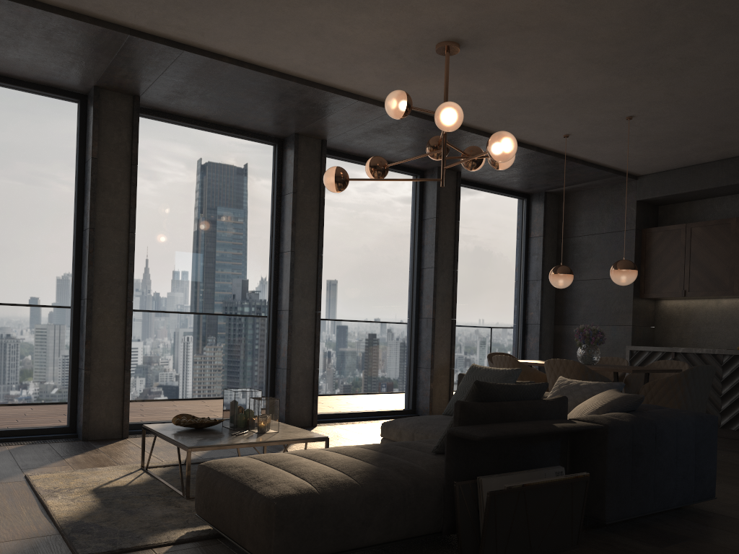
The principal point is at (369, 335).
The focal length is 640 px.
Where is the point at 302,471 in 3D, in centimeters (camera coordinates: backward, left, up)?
(-282, 30, -60)

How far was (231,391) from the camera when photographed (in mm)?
4279

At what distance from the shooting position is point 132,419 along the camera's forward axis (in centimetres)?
591

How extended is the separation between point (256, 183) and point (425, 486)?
4529 millimetres

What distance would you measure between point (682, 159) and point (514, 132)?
2176 mm

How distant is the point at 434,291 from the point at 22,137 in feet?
14.6

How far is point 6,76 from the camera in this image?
206 inches

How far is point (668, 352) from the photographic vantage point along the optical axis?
7403 millimetres

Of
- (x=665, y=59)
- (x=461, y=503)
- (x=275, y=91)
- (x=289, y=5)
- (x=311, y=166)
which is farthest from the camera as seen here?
(x=311, y=166)

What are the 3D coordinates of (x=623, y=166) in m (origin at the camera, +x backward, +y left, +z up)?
(-7.49, -2.99, 1.98)

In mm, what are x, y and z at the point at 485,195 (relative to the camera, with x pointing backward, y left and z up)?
(-8429, -1532, 1856)

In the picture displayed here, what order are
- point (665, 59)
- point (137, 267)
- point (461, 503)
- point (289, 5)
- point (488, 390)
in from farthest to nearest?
point (137, 267) → point (665, 59) → point (289, 5) → point (488, 390) → point (461, 503)

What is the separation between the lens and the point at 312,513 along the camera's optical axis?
2549mm

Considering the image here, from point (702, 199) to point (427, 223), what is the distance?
3337 millimetres

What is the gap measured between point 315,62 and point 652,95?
2798 millimetres

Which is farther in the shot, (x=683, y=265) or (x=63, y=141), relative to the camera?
(x=683, y=265)

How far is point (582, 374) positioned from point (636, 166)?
11.3 feet

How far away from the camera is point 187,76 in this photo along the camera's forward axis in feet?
16.8

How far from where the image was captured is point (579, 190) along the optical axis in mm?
8550

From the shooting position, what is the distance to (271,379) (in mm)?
6665

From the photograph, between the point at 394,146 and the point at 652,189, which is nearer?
the point at 394,146

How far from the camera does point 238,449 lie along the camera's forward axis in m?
3.77

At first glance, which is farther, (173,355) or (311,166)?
(311,166)
